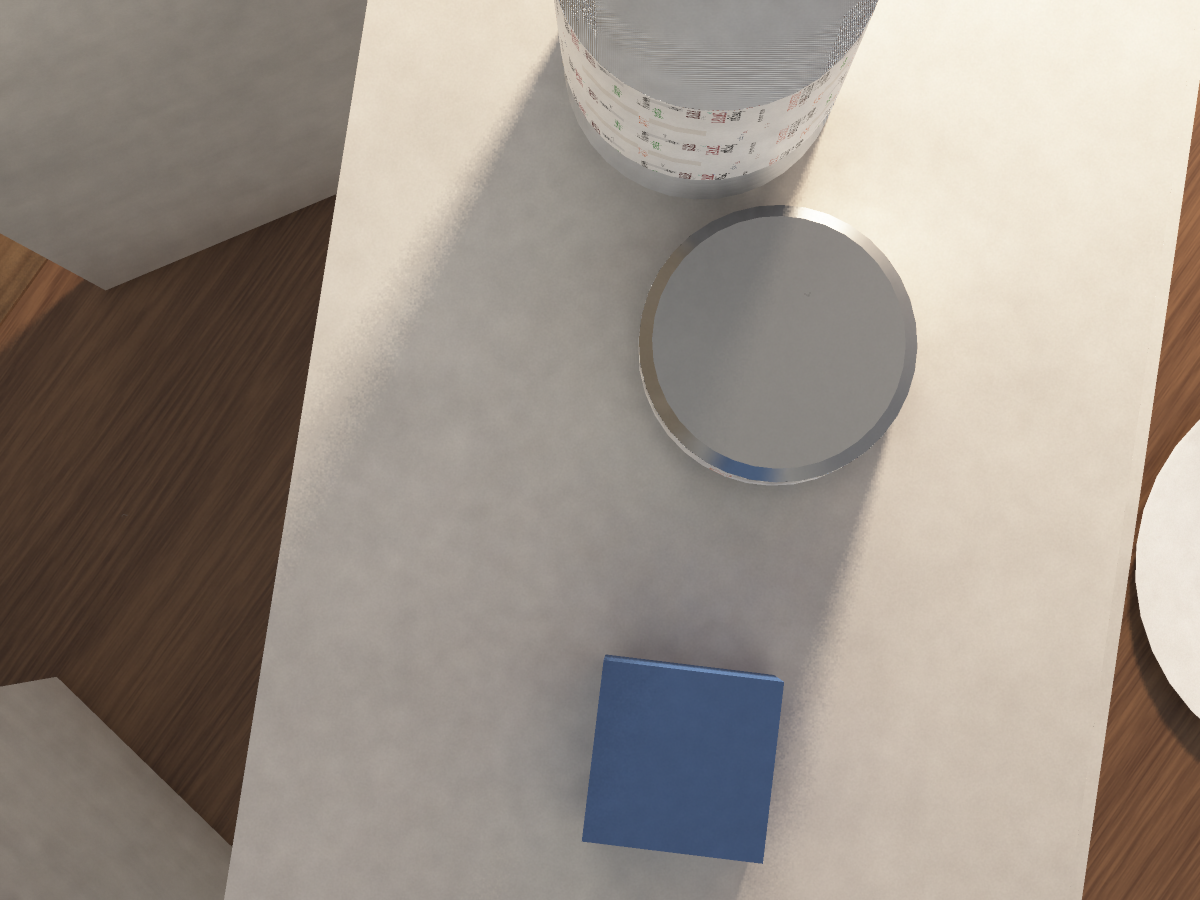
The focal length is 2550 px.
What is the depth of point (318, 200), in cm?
142.1
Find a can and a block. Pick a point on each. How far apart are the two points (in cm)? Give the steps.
Can: pixel (777, 345), depth: about 77.5 cm
Block: pixel (683, 759), depth: about 75.0 cm
Gap in the image plane: about 12.6 cm
Depth gap = 77.5 - 75.0 = 2.5 cm
Straight-line distance = sqrt(gap in the image plane^2 + depth gap^2) = sqrt(12.6^2 + 2.5^2) = 12.8 cm
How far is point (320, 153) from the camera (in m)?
1.302
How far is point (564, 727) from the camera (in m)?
0.805
